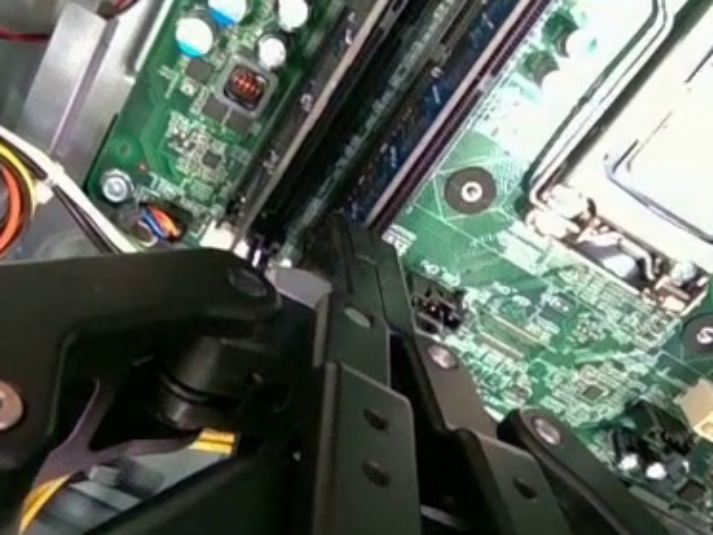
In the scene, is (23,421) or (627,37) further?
(627,37)

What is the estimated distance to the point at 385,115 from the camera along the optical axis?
17.1cm

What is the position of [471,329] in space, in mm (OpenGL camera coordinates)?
(30, -17, -204)

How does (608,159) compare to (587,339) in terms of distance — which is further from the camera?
(587,339)

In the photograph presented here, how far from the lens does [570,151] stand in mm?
178

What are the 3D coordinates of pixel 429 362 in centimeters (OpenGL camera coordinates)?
(1.2, -1.5, -12.4)

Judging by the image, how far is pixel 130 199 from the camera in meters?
0.184

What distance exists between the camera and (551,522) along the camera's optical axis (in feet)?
0.293

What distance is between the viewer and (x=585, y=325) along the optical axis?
20.3 cm

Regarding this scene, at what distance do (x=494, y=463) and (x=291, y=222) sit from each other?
10.1cm

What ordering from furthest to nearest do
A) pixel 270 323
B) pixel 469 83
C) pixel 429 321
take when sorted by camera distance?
pixel 429 321 → pixel 469 83 → pixel 270 323

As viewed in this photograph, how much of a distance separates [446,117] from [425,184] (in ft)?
0.070

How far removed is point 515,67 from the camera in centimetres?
17.2

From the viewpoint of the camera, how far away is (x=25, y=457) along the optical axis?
6.6 centimetres

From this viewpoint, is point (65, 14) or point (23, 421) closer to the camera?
point (23, 421)

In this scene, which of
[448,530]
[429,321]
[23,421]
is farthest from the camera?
[429,321]

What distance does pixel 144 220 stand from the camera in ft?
0.593

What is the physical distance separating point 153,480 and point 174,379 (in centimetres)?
15.4

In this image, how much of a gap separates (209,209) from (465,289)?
0.068 metres

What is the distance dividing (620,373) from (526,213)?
57mm

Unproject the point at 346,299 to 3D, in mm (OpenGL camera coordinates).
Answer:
(-2, -5, -124)

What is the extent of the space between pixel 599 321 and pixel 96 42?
0.142 metres

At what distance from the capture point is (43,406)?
0.236 feet
